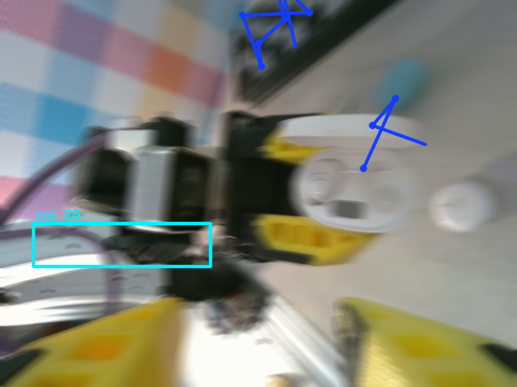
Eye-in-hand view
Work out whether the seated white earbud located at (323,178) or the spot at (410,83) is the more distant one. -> The spot at (410,83).
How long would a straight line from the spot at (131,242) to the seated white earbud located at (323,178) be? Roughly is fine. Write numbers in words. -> Twenty-one centimetres.
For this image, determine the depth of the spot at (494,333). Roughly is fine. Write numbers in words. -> Twenty-eight centimetres.
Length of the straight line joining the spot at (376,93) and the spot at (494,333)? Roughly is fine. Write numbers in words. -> Twenty-nine centimetres.
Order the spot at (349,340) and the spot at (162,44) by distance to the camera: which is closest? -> The spot at (349,340).
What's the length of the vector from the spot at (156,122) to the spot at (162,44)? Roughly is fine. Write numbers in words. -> Sixty-three centimetres.
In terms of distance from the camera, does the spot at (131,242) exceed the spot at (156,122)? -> Yes.
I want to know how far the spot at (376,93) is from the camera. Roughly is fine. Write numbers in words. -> Forty-one centimetres.
